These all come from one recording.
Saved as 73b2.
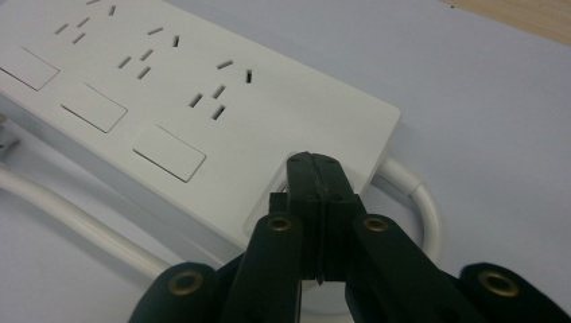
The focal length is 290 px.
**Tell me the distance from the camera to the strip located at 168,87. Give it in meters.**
0.13 metres

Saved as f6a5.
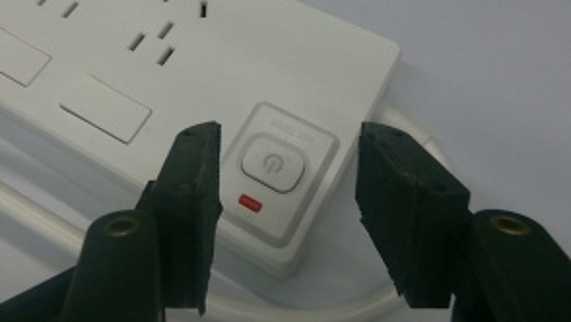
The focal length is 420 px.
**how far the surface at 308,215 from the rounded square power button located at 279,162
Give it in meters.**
0.02 metres

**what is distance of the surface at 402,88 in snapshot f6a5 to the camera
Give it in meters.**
0.17 metres

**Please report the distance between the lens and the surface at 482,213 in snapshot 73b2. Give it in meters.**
0.13 metres

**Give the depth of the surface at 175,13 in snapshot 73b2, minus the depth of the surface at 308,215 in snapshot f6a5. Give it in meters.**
0.03 metres

